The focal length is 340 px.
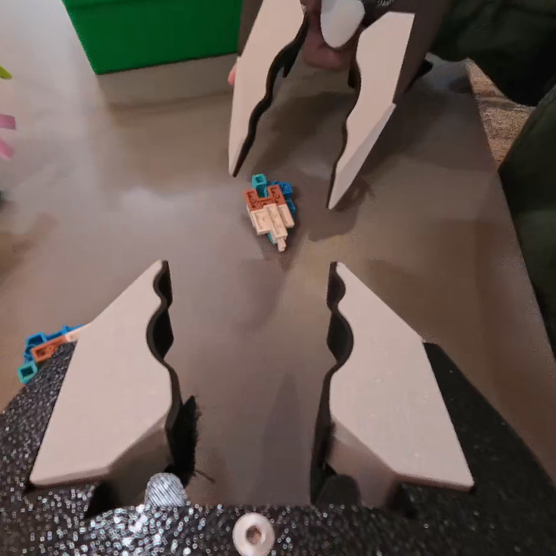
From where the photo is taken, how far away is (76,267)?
200 millimetres

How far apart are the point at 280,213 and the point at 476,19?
0.20 meters

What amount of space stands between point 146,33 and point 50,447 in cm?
32.8

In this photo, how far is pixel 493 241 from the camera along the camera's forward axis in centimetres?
24.5

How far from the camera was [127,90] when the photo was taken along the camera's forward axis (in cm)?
29.1

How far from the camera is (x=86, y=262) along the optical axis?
20.3cm

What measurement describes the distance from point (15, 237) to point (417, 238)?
0.26m

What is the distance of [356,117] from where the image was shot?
20.2cm

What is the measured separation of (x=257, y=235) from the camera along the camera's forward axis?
227 millimetres

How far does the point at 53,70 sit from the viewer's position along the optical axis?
11.60 inches

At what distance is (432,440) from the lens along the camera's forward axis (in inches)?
2.69

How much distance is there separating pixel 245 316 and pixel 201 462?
0.259ft

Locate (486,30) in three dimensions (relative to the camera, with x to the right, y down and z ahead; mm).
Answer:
(145, -174, 269)

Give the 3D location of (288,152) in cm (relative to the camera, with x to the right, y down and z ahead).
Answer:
(0.6, -9.5, 27.0)

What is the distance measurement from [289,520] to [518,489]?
0.04 metres

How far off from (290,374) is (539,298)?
0.17 m

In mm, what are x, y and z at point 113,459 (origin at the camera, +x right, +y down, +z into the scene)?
(-31, 34, 59)

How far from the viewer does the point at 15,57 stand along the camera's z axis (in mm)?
299
